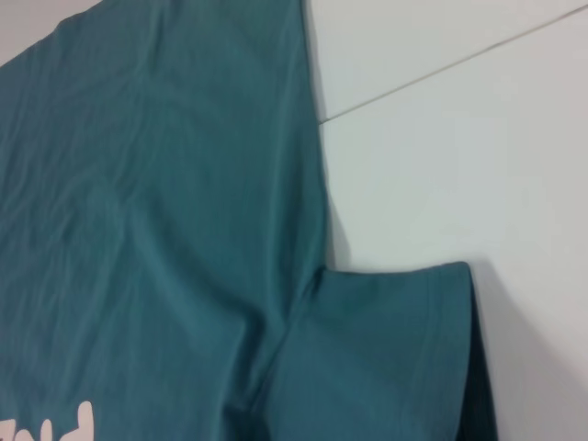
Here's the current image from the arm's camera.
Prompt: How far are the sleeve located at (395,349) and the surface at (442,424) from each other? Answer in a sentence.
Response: A string stretched from the sleeve located at (395,349) to the surface at (442,424) would measure 3.9 cm.

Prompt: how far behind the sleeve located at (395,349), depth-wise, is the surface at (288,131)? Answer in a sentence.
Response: The surface at (288,131) sits deeper in the scene than the sleeve located at (395,349), by 10.6 cm.

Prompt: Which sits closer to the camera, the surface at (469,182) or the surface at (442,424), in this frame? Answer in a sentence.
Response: Looking at the surface at (469,182) and the surface at (442,424), the camera sits closer to the surface at (442,424).

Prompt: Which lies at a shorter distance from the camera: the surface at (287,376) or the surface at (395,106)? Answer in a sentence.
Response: Between the surface at (287,376) and the surface at (395,106), the one more in the foreground is the surface at (287,376).

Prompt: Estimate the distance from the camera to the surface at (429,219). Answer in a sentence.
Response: The camera's distance to the surface at (429,219) comes out to 28.9 cm.

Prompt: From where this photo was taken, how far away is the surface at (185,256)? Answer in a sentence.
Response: Looking through the camera, the surface at (185,256) is about 36.5 cm away.

